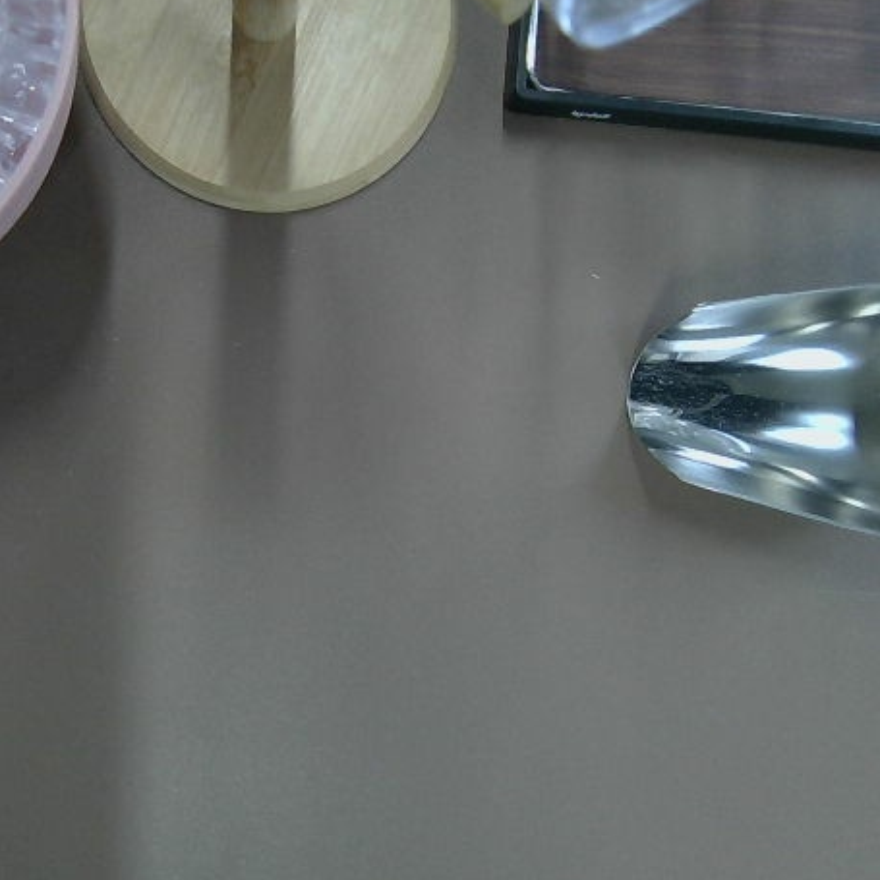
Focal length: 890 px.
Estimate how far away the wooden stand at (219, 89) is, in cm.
34.8
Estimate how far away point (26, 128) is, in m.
0.28
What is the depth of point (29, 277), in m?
0.36
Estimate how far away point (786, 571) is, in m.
0.38
